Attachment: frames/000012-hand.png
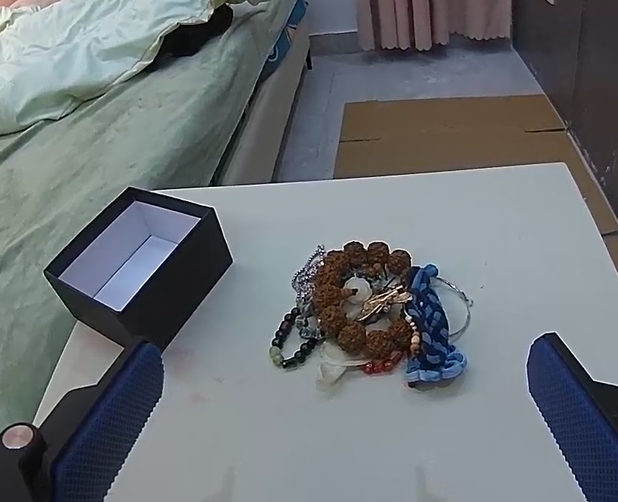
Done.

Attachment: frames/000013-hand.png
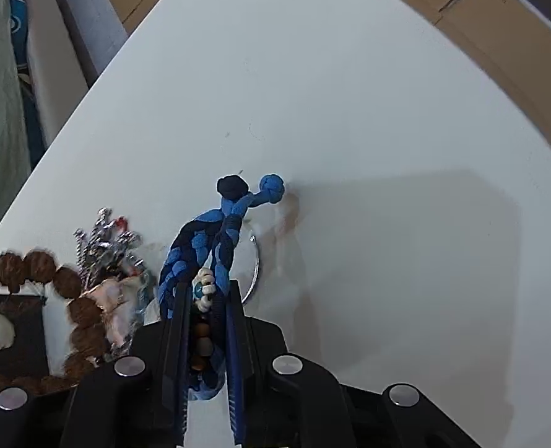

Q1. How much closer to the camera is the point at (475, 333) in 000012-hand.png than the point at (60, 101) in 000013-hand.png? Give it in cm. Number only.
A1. 39.6

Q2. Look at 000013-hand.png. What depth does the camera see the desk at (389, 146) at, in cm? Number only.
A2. 14.8

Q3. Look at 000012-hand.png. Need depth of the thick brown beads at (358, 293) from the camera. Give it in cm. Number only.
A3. 32.3

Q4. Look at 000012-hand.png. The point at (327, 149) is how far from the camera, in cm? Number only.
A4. 132.7

